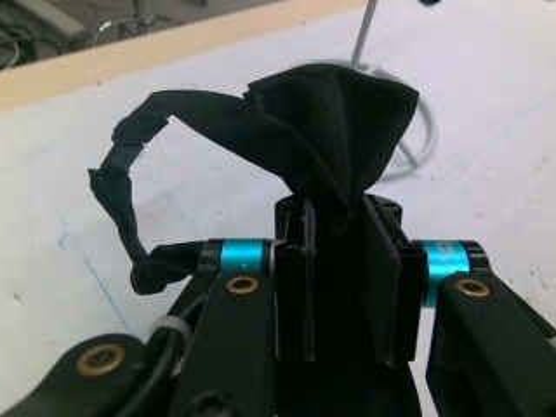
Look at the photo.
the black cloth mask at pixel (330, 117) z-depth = 82 mm
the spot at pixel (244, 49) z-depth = 326 mm
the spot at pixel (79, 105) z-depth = 263 mm
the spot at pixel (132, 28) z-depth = 1205 mm
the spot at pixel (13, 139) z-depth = 239 mm
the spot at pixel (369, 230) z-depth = 87 mm
